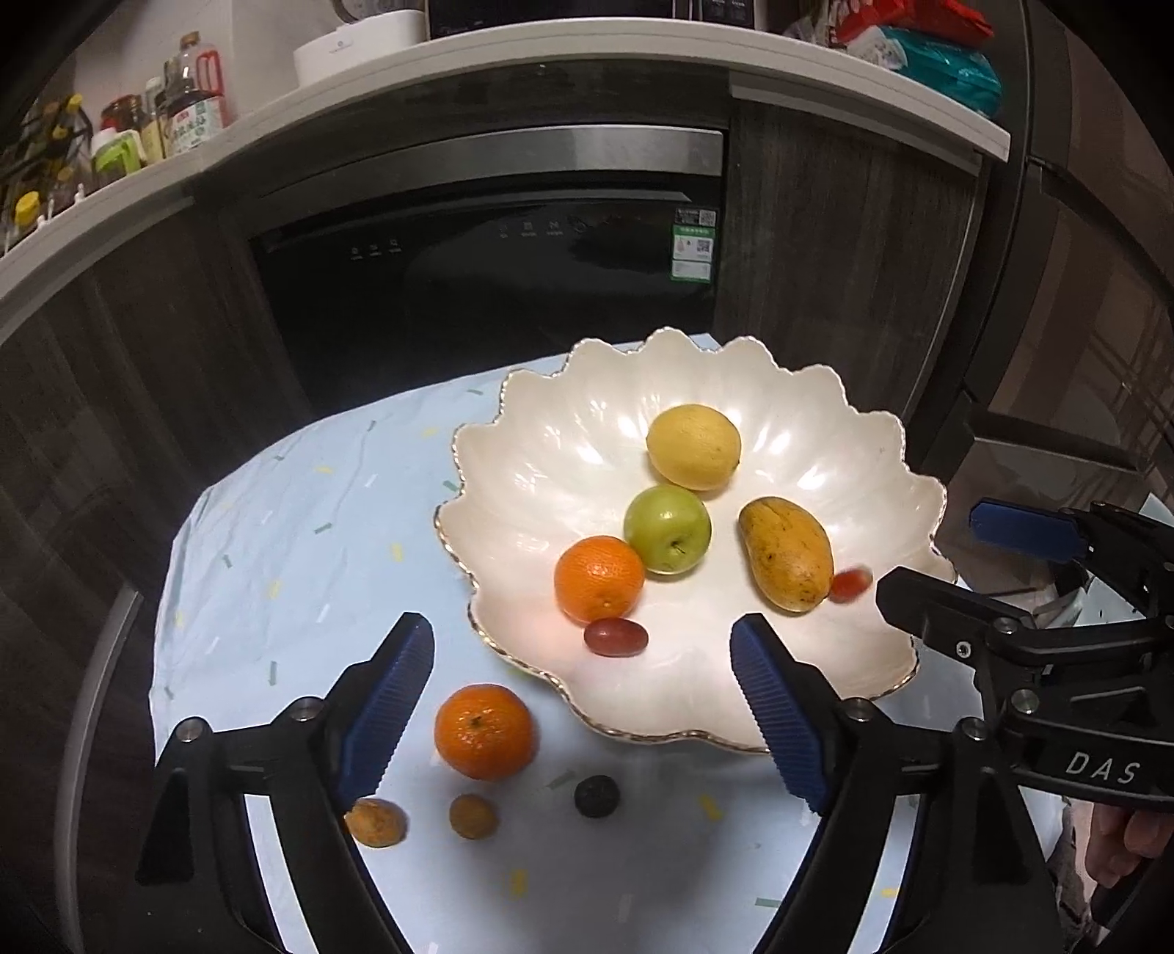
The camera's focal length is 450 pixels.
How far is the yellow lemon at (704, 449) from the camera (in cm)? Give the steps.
Actual size ≈ 5.9 cm
Endpoints: (648, 430), (738, 462)
Apparent size = √((738 − 648)² + (462 − 430)²) = 96 px
Depth = focal length × actual size ÷ apparent size = 450 × 5.9 ÷ 96 = 27.7 cm
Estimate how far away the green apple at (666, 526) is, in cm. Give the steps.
Actual size ≈ 4.9 cm
Endpoints: (642, 492), (696, 566)
Apparent size = √((696 − 642)² + (566 − 492)²) = 92 px
Depth = focal length × actual size ÷ apparent size = 450 × 4.9 ÷ 92 = 24.0 cm
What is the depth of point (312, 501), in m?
0.306
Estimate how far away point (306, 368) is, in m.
0.566
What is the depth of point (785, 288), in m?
0.433
